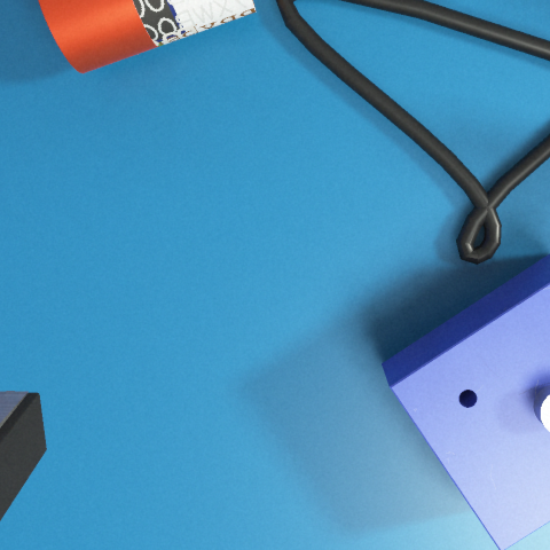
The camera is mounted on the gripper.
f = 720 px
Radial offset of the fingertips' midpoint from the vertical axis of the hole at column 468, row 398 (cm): 5
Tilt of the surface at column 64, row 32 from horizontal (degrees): 29
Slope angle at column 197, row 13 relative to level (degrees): 58
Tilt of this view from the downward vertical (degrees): 7
